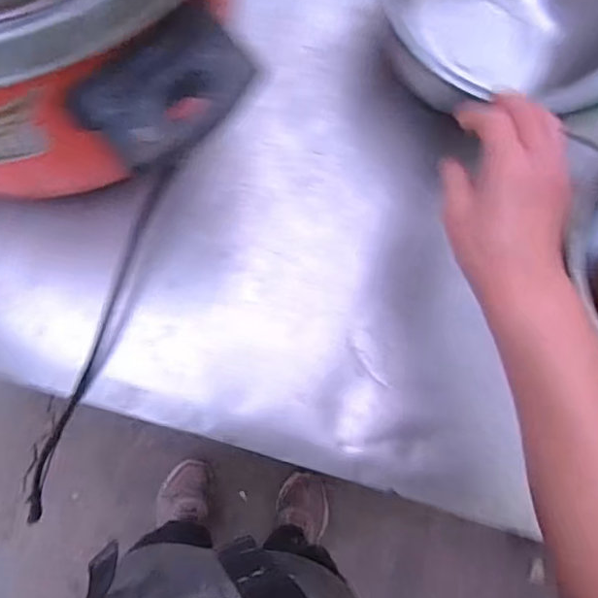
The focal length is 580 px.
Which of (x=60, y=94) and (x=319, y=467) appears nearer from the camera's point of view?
(x=60, y=94)

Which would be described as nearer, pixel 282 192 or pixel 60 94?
pixel 60 94

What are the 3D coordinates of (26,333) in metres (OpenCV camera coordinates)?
(-0.227, 0.029, 0.468)

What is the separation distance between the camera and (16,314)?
47.3 centimetres

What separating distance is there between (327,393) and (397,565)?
908 millimetres

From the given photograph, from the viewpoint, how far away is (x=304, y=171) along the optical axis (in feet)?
1.714

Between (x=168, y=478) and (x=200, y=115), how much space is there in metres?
0.976

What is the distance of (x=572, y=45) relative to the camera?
50.6 cm

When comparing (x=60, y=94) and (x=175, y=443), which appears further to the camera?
(x=175, y=443)

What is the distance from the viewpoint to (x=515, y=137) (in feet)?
1.229

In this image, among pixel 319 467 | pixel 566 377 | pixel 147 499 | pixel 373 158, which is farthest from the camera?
pixel 147 499

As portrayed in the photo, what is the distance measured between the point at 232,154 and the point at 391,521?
0.992 meters

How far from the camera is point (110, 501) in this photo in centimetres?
118.5

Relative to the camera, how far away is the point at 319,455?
47.9cm

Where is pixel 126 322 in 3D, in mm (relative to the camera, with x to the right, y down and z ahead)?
(-143, 20, 472)

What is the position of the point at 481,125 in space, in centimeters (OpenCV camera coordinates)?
(11.9, -11.3, 39.9)

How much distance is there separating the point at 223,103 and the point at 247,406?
9.92 inches

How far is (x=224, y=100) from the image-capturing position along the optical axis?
321 mm

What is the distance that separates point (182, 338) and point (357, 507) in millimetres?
893

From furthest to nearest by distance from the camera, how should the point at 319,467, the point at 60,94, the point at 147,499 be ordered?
1. the point at 147,499
2. the point at 319,467
3. the point at 60,94

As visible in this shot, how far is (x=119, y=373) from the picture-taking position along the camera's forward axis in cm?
46.6

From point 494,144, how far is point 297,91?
0.717 feet

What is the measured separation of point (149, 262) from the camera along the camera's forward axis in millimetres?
482
